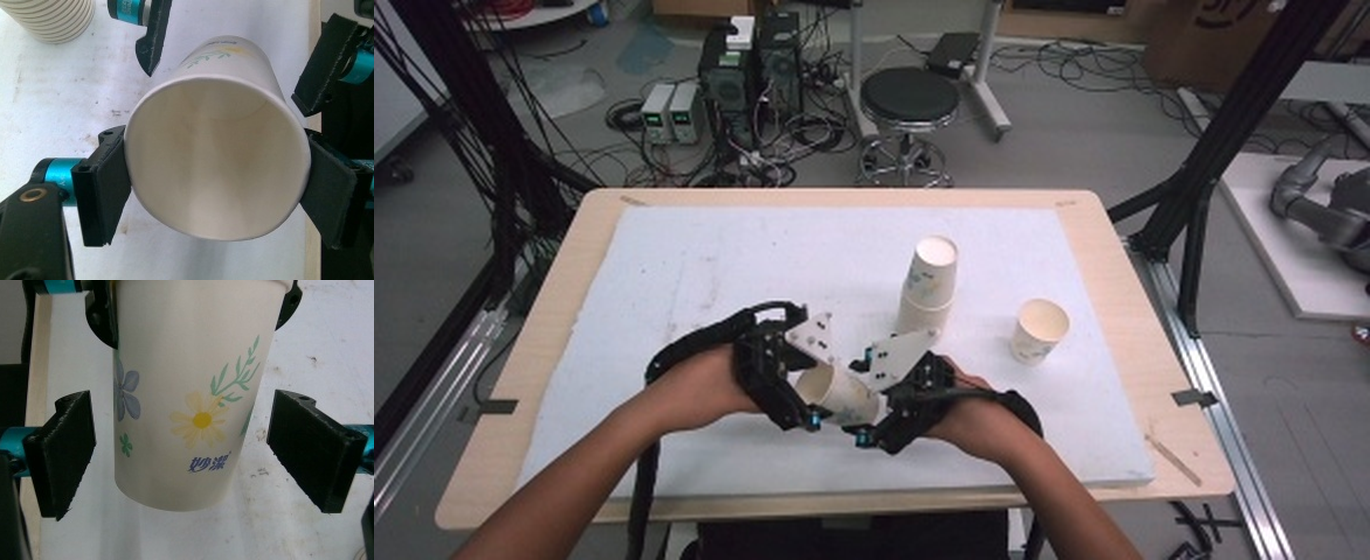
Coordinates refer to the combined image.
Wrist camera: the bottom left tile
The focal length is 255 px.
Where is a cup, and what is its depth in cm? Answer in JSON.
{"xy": [182, 367], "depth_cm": 7.0}
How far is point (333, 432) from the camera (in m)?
0.067
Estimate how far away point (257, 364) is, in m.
0.076
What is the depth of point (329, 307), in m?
0.307
